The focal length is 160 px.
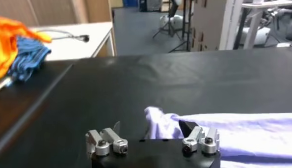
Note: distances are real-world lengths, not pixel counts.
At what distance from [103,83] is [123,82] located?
0.05 m

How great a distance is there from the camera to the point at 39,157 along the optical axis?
240mm

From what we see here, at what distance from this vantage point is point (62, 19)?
165.5 centimetres

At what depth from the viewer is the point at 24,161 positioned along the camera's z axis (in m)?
0.23

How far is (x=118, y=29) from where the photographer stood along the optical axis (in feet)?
13.25

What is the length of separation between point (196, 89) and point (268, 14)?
214.9 centimetres

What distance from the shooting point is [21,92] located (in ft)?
1.30

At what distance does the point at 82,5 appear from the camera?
1.80 meters

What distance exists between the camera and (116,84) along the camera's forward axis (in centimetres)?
40.0

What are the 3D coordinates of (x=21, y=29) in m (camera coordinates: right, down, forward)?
(-0.397, -0.173, 0.504)

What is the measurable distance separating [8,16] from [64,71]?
1.78 metres

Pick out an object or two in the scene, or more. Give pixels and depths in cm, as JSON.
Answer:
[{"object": "shirt", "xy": [252, 130], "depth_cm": 25.8}]

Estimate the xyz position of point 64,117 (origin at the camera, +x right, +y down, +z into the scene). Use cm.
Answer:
(-15.9, 6.6, 31.1)

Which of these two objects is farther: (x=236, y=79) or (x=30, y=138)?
(x=236, y=79)

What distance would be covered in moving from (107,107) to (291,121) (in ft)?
1.06

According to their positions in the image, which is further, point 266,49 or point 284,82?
point 266,49

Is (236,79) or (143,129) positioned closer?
(143,129)

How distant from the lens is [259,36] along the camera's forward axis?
2467 millimetres
